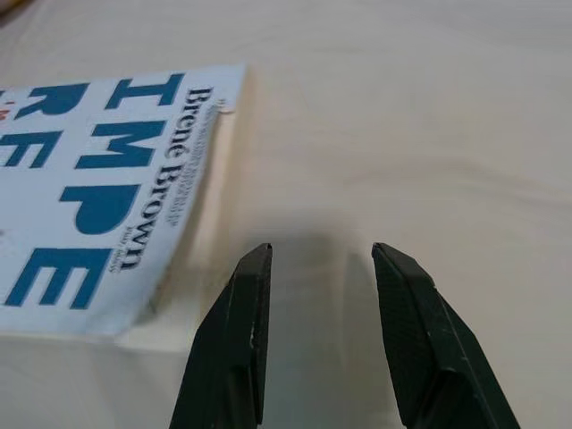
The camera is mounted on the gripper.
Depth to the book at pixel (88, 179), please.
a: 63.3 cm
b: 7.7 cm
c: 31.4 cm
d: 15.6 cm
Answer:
d
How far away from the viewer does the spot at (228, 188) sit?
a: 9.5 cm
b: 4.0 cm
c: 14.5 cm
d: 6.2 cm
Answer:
c
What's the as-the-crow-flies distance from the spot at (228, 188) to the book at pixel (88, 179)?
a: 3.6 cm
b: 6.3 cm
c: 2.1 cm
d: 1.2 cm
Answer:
b
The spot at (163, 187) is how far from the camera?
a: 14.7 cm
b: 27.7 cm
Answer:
a
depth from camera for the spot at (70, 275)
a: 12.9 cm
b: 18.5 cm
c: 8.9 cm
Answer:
a
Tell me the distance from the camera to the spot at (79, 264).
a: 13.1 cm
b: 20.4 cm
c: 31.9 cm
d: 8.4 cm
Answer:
a
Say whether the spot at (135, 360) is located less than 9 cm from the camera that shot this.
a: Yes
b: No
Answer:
b
